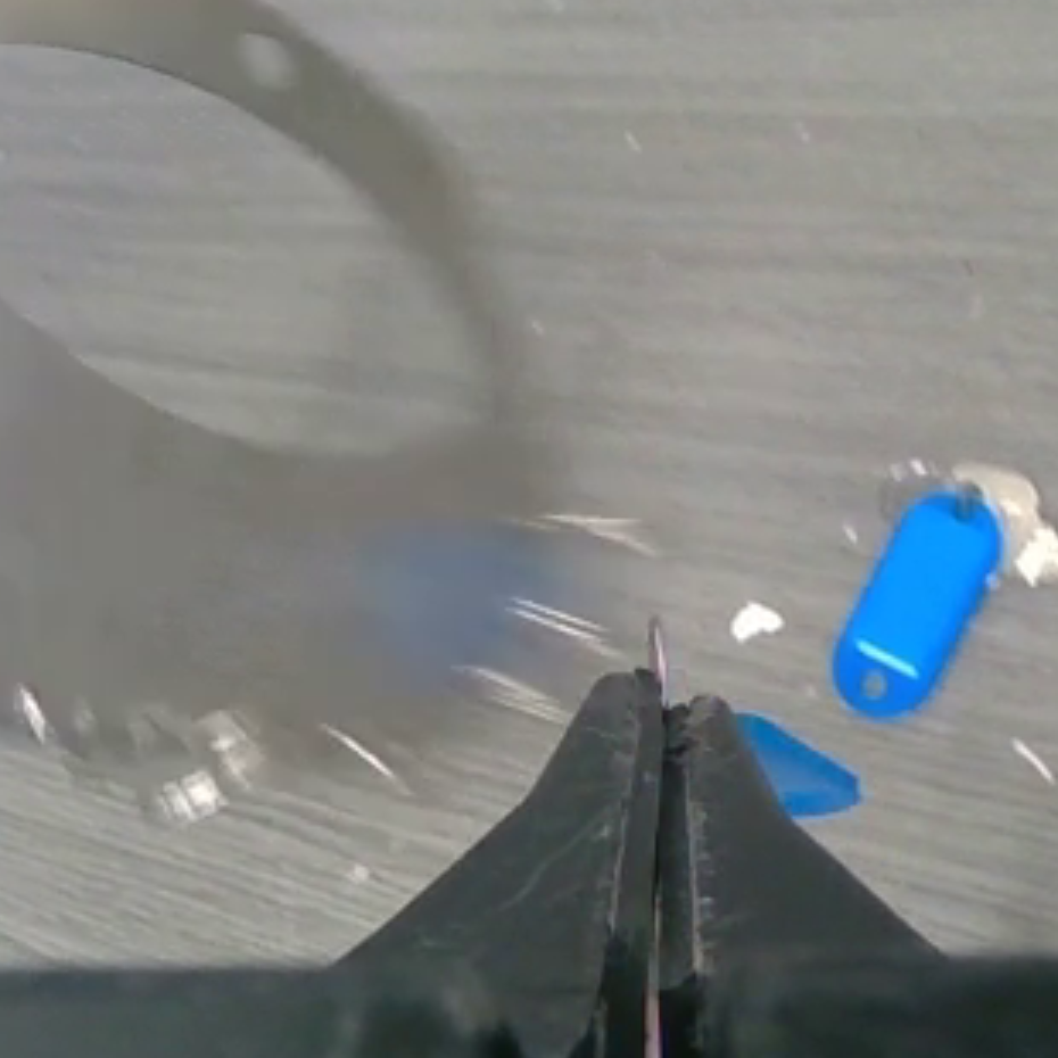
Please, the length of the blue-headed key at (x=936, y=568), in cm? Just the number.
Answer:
5.0
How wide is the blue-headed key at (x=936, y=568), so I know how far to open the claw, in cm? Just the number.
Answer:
2.2
